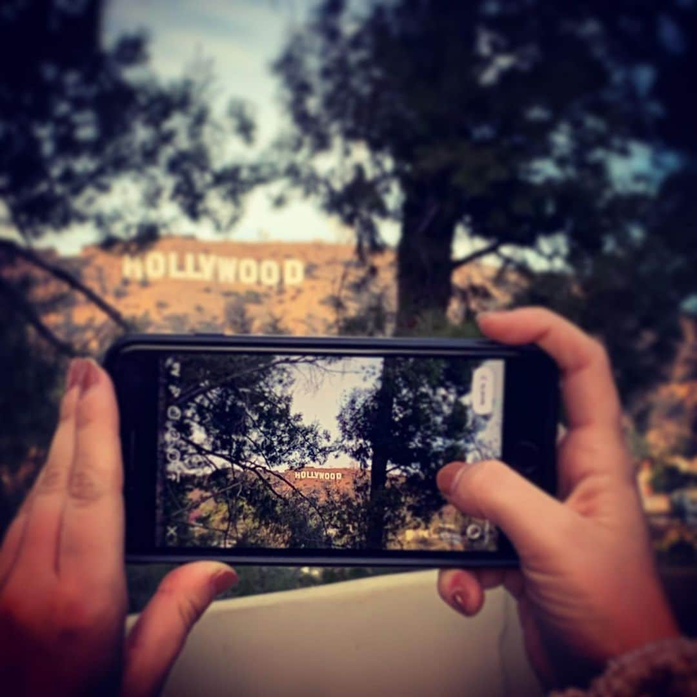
> Find the true width of the smartphone at x=321, y=446.
A: 3.2 cm B: 6.9 cm
B
> Range to the smartphone at x=321, y=446?
A: 32.4 cm B: 69.6 cm C: 149.5 cm
A
> Actual length of the smartphone at x=321, y=446, please.
A: 9.1 cm B: 13.2 cm
B
